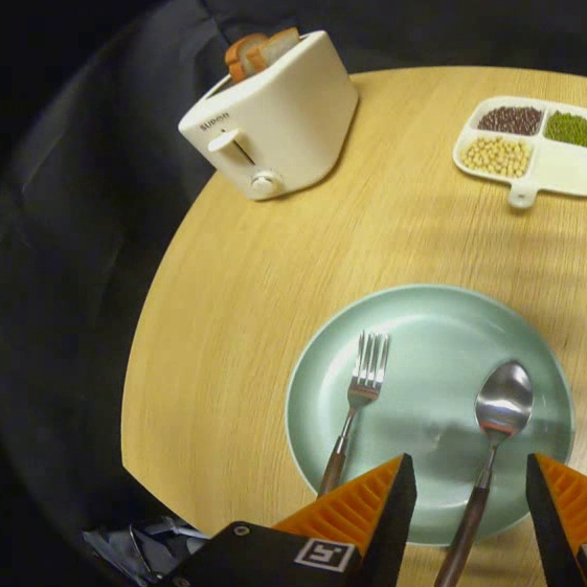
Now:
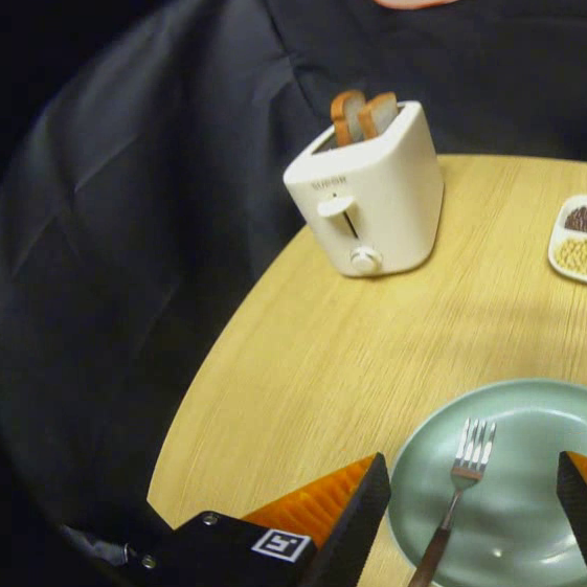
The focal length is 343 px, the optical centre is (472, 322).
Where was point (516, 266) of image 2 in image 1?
[421, 170]
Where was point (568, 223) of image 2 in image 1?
[481, 123]
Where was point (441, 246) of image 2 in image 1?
[347, 158]
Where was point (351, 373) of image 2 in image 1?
[259, 296]
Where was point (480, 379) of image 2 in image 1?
[376, 289]
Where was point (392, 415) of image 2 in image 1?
[295, 334]
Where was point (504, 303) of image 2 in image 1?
[405, 209]
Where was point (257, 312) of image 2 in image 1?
[182, 252]
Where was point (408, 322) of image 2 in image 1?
[310, 238]
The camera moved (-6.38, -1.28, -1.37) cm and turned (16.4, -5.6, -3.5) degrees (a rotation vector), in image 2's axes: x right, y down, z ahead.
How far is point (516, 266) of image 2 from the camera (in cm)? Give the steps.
Same point in image 1: (421, 170)
Lens distortion: too large to triangulate
Depth by eye ~ 40.2 cm
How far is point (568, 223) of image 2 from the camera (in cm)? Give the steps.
Same point in image 1: (481, 123)
Lens distortion: too large to triangulate
Depth by eye ~ 42.5 cm
